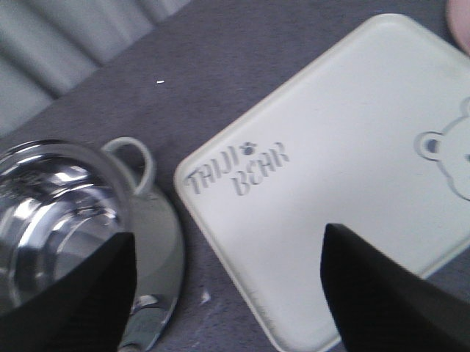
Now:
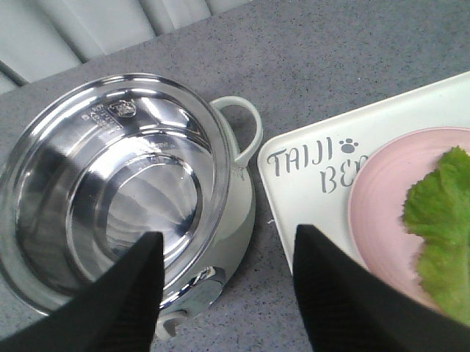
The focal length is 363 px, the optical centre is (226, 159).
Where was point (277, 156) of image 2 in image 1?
[192, 176]
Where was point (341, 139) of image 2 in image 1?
[240, 145]
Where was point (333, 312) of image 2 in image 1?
on the gripper
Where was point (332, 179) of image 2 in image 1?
[243, 181]
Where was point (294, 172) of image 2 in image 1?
[210, 186]
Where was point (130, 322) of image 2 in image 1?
on the gripper
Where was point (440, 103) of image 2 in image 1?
[308, 89]
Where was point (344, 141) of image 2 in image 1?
[243, 146]
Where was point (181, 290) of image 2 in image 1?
hidden
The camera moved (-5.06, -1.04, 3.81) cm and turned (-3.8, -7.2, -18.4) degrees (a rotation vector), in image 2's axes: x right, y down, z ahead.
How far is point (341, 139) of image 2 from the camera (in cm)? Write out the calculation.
Same point in image 1: (240, 145)
Lens distortion: small
Without the rotation = (240, 145) rotated by (3.8, 7.2, 18.4) degrees = (293, 133)
Shift in x = 293 - 341 = -48 px
Pixels from centre = 293 - 226 = 67 px
Depth = (focal length * move right - pixels from centre * move ahead) / shift = (363 * (-5.06) - 67 * 3.81) / (-48) = (-1836.78 - 255.27) / (-48) = -2092.05 / (-48) = 43.6 cm
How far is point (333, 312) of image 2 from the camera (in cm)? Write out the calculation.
Same point in image 1: it moves with the camera, so can't triangulate
Depth by eye: about 8.6 cm
